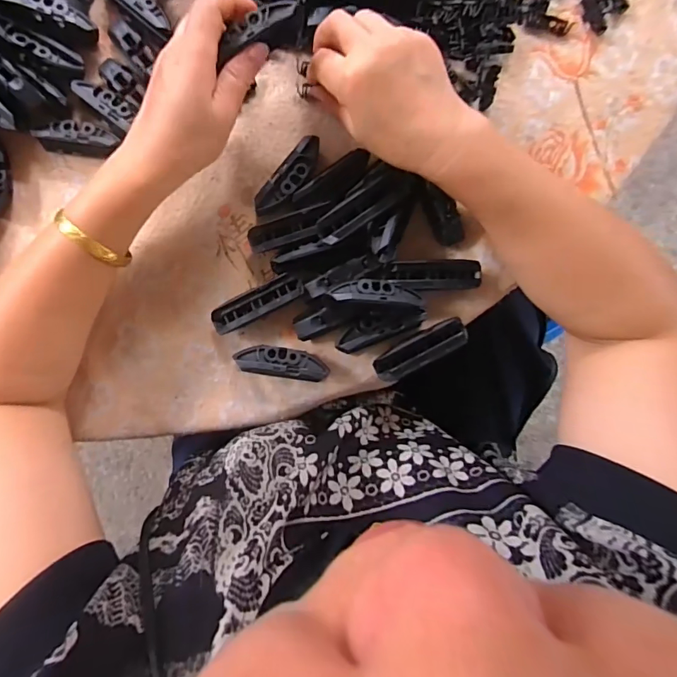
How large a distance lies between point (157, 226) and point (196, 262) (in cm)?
4.2

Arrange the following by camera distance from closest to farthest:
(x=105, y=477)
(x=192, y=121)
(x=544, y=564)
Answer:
(x=192, y=121), (x=544, y=564), (x=105, y=477)

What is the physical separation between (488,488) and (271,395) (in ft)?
0.525

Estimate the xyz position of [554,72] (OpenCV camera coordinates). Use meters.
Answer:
(0.165, -0.209, 0.337)

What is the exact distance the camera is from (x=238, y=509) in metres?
0.271

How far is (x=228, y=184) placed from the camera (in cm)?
32.3

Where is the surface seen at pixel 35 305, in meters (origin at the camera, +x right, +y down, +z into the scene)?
(-0.193, -0.021, 0.254)

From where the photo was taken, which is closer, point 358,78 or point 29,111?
point 358,78

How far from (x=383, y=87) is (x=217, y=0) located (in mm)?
115

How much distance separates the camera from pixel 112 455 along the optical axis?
3.436 ft

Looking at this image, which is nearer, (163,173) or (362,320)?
(163,173)

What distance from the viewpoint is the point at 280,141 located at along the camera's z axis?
32.5 cm

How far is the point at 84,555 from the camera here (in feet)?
0.802

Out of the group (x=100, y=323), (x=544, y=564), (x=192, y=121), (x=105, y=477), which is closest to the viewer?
(x=192, y=121)

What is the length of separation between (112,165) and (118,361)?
0.154 m

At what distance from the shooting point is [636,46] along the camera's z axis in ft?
1.100

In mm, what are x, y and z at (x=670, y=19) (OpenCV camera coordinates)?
(249, -244, 334)

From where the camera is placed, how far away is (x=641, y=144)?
345 mm

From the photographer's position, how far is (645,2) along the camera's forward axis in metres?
0.329

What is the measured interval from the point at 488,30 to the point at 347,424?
312mm

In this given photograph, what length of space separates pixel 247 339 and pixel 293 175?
13.1cm

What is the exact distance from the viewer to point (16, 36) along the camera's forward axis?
0.872ft
